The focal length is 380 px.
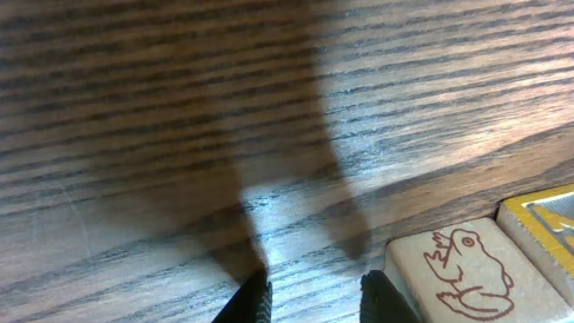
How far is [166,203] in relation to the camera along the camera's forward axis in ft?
0.256

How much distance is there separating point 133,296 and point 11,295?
24 millimetres

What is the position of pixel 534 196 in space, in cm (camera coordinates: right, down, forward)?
(6.3, 0.9, 9.4)

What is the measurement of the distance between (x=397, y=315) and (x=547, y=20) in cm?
6.2

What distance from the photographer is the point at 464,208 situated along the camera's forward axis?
9.4cm

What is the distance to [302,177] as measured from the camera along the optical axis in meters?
0.080

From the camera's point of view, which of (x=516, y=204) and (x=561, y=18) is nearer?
(x=561, y=18)

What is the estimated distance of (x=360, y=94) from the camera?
0.233ft

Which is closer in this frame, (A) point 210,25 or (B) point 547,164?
(A) point 210,25

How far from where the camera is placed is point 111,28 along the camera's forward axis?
58 mm

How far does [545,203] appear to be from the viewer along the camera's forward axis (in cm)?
9.2

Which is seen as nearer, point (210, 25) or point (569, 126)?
point (210, 25)

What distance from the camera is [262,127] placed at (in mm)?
72

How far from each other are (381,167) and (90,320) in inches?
3.04

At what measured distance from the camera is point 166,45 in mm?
61

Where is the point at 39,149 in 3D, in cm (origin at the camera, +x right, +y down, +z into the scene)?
(-4.2, -0.2, 6.7)

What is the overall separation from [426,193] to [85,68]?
0.073m

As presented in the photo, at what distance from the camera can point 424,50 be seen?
6.8 centimetres

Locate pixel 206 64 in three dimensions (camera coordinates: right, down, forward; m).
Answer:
(-0.013, -0.016, 0.063)

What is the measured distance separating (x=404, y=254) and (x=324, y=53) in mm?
54
